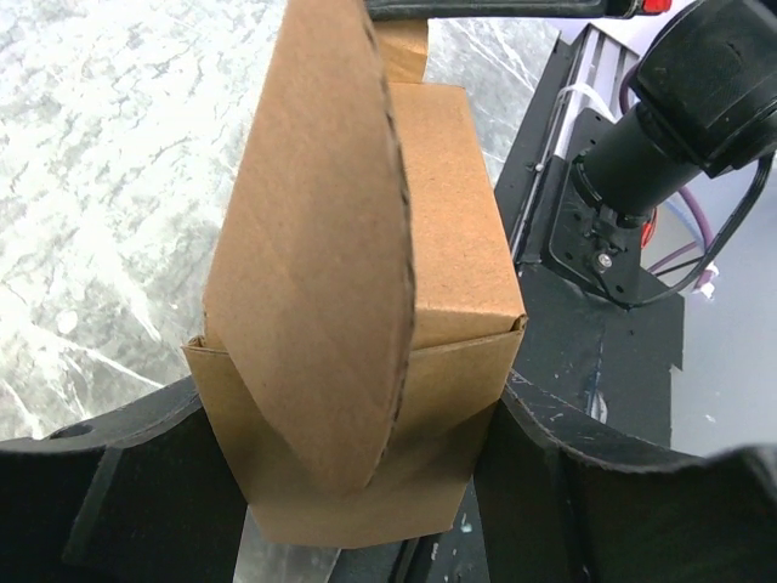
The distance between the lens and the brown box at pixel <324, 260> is 7cm.
